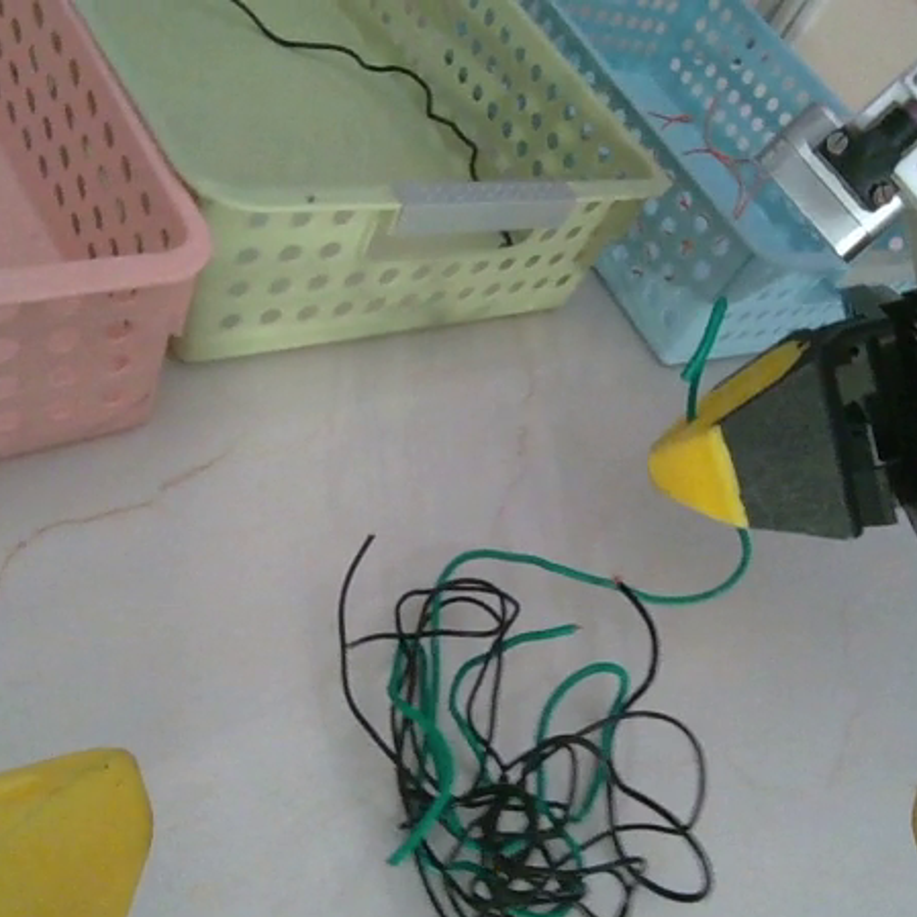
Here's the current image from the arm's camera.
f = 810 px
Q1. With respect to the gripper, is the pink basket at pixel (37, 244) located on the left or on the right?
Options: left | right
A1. left

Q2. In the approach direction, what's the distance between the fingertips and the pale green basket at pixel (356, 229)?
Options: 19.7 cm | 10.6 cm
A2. 19.7 cm

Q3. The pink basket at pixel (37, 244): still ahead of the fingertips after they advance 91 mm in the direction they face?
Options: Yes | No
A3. Yes

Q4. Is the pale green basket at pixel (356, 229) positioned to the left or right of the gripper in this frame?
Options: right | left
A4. left

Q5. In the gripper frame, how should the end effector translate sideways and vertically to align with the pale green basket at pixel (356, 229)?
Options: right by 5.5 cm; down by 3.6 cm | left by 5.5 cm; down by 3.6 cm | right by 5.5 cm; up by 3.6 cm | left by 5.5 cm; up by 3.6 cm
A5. left by 5.5 cm; up by 3.6 cm

